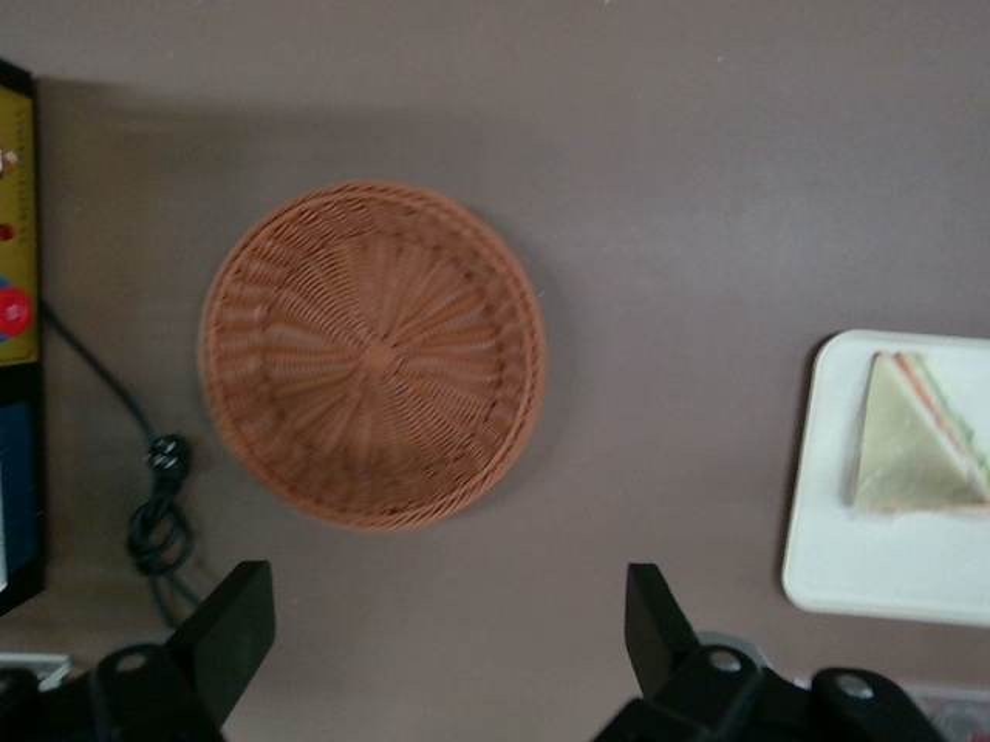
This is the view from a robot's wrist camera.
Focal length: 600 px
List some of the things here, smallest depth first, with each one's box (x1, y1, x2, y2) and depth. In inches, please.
1. round wicker basket: [200, 181, 546, 530]; 21.4 in
2. sandwich: [852, 352, 990, 512]; 21.5 in
3. white plate: [783, 331, 990, 626]; 22.0 in

